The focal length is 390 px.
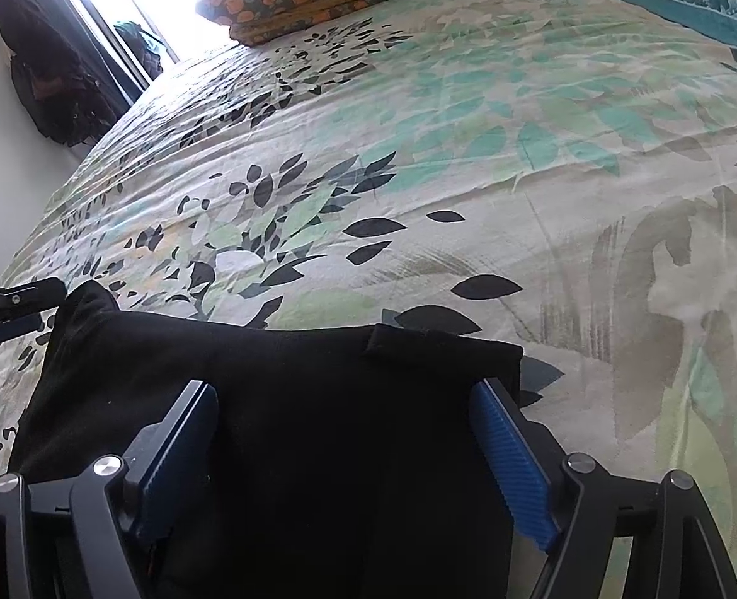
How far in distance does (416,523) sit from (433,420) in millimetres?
34

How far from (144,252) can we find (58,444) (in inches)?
9.30

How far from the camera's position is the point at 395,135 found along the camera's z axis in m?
0.309

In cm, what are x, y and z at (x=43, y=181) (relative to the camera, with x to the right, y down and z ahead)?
(-209.2, -74.7, 176.5)

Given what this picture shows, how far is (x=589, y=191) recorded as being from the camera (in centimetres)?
18.7

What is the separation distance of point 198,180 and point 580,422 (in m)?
0.432

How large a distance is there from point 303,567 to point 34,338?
0.426 metres

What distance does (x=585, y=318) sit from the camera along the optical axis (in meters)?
0.145

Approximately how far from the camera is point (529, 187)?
0.208 metres

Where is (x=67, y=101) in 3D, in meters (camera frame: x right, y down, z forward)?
(-1.906, -1.258, 1.678)

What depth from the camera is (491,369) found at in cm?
12.6

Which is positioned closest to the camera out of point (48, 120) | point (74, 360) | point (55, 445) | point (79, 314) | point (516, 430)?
point (516, 430)

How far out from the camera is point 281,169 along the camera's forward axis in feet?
1.104

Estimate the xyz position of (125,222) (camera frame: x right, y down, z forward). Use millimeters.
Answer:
(-307, -96, 416)

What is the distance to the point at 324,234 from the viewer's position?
252 millimetres

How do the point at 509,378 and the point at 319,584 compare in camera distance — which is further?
the point at 509,378

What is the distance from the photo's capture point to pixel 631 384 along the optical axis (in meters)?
0.121

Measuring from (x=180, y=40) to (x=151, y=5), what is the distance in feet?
1.557

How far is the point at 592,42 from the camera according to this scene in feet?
1.006

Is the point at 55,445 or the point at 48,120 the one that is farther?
the point at 48,120

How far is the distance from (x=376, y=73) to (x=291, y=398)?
1.473 feet

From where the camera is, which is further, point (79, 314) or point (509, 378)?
point (79, 314)

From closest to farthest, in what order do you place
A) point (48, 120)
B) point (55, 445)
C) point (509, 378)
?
point (509, 378) < point (55, 445) < point (48, 120)
